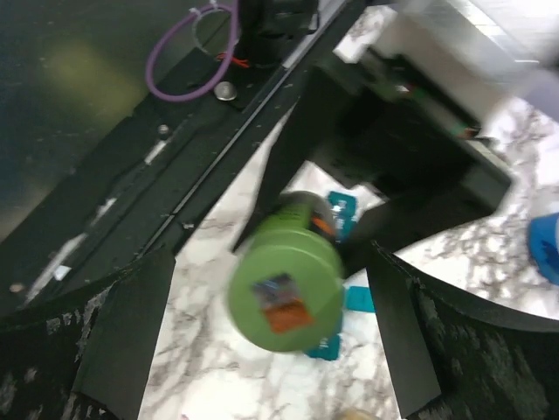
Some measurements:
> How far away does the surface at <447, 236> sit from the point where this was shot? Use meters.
0.487 meters.
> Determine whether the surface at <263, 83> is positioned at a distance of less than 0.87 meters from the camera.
Yes.
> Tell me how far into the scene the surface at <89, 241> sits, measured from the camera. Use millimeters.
385 millimeters.
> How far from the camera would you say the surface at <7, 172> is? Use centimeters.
38.7 centimeters.
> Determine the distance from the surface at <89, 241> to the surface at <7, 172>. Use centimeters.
12.4 centimeters.
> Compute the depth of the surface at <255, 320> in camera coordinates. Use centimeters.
14.3 centimeters.
